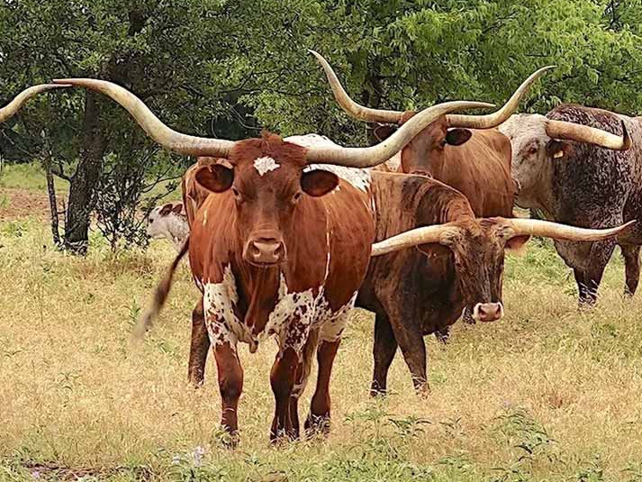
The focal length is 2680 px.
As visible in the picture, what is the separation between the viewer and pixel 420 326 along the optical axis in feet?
51.3

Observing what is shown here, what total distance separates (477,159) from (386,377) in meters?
5.22

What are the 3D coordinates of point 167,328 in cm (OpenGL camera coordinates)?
(-113, -64, -1980)

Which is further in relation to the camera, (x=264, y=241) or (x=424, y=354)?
(x=424, y=354)

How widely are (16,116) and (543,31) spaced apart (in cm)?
986

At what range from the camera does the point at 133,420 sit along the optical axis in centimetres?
1321

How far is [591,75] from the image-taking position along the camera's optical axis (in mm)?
39648

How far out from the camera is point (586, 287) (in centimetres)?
2291

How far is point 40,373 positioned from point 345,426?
2.65 meters

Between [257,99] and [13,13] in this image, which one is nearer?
[13,13]

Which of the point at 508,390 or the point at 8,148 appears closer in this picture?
the point at 508,390

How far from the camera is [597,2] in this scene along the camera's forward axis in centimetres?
4866

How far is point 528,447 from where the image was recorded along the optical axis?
39.6ft

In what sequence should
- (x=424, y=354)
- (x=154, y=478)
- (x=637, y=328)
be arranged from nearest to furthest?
(x=154, y=478) < (x=424, y=354) < (x=637, y=328)

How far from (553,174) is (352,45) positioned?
6.43 m

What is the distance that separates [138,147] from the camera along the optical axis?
29029 millimetres

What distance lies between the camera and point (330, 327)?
13.7m

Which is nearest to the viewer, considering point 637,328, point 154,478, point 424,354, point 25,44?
point 154,478

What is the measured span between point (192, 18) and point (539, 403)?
11.8m

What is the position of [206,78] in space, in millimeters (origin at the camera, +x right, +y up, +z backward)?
(-1165, 1651, -27334)

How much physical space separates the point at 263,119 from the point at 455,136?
15.8 meters

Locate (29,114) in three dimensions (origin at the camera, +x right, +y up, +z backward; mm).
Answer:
(-3061, 1323, -28174)

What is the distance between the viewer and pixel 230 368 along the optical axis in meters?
12.3
